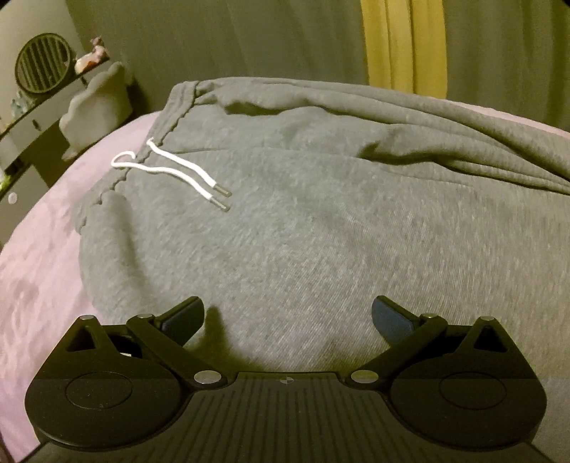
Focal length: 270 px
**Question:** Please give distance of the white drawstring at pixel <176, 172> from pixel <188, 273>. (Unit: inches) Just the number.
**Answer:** 5.4

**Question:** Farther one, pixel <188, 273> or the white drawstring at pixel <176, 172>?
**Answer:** white drawstring at pixel <176, 172>

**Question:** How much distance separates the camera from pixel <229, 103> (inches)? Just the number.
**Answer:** 14.0

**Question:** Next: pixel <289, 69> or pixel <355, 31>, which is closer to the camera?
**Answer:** pixel <355, 31>

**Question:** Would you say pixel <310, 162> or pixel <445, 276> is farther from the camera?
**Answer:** pixel <310, 162>

